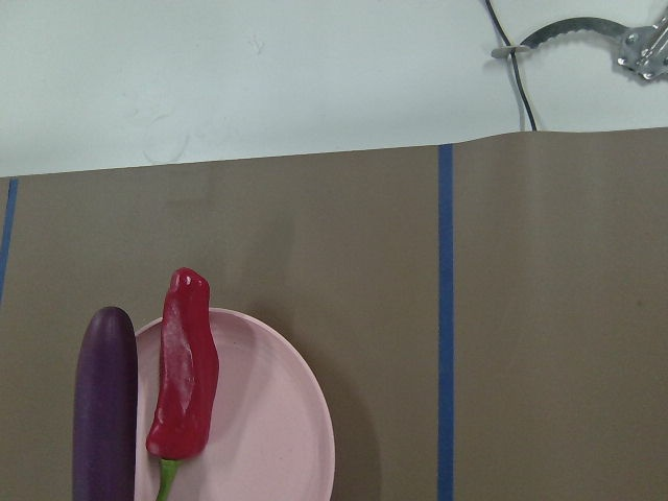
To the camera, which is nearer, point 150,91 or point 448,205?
point 448,205

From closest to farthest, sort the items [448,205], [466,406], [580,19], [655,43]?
[466,406] → [448,205] → [655,43] → [580,19]

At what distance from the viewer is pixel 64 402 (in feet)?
1.343

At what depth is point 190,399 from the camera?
1.100 feet

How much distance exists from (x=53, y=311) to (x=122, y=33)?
14.35 inches

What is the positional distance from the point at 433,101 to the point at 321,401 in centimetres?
30.5

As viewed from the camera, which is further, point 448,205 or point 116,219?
point 116,219

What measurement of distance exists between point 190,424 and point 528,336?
23.8 cm

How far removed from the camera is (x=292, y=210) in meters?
0.383

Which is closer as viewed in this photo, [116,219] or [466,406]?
[466,406]

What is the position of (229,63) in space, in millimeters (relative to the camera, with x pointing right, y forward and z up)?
(-118, 545, 213)

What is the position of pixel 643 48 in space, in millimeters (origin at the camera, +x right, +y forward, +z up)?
(269, 419, 178)

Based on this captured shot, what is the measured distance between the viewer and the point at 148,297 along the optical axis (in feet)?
1.328

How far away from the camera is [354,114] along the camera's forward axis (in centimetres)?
49.0

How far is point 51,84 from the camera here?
61.2cm

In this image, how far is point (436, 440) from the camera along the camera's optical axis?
0.325m

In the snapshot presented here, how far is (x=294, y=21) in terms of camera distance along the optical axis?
531 mm

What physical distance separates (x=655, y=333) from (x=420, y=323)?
146 mm

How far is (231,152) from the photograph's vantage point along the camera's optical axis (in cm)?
52.2

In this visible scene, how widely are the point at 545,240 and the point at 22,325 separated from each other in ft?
1.456

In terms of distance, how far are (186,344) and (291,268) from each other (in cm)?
9.5

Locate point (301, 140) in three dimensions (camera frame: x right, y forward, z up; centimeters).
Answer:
(-3.4, 50.1, 11.6)

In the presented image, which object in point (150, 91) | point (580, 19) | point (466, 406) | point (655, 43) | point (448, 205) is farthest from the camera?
point (150, 91)
